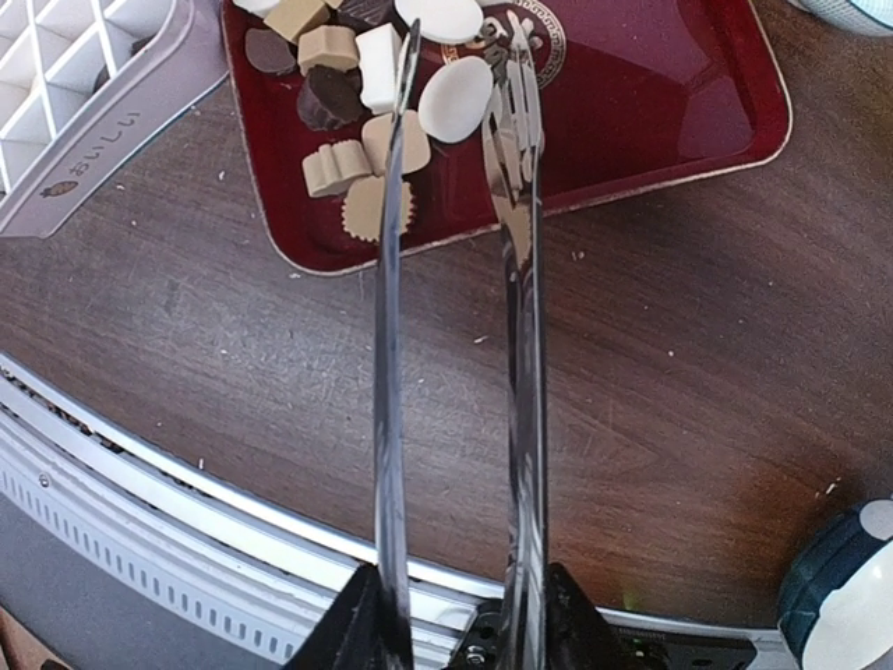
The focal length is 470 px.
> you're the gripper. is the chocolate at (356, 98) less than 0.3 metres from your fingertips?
yes
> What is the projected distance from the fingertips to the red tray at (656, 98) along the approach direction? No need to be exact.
approx. 15 centimetres
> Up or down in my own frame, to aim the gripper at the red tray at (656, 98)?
up
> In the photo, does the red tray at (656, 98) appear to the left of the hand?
no
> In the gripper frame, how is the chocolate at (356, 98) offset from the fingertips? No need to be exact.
4 centimetres to the left, 10 centimetres up, 14 centimetres forward
